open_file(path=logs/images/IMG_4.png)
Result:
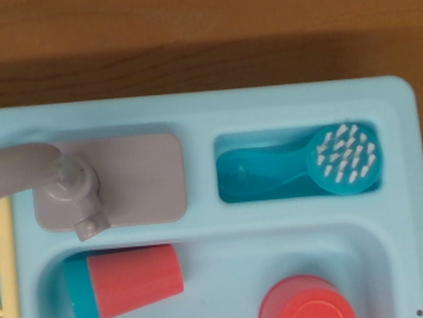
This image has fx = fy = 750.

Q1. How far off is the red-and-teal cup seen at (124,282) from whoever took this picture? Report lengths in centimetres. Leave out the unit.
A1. 44.5

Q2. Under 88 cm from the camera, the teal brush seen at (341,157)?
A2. yes

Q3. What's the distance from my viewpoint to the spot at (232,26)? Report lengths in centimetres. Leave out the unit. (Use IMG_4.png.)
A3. 54.7

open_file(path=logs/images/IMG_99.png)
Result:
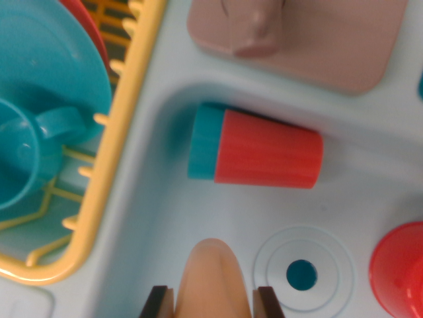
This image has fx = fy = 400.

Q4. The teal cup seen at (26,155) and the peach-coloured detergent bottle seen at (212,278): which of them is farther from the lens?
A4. teal cup

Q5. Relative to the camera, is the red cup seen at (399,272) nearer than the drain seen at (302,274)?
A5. yes

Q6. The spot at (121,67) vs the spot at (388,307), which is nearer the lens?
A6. spot at (121,67)

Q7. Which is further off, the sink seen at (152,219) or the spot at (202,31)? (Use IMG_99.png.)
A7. sink seen at (152,219)

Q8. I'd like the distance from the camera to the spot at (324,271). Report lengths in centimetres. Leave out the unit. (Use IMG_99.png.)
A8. 23.9

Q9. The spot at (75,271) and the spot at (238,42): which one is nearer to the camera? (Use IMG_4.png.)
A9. spot at (75,271)

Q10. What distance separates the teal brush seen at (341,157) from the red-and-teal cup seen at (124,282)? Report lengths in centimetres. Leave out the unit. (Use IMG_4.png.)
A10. 14.5

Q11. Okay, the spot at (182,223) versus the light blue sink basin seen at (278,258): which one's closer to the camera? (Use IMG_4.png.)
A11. spot at (182,223)

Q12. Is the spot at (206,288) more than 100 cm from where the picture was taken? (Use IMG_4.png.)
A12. no

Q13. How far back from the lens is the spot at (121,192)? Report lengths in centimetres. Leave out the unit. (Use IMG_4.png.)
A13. 40.8

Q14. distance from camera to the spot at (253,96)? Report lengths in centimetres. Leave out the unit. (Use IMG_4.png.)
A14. 43.7

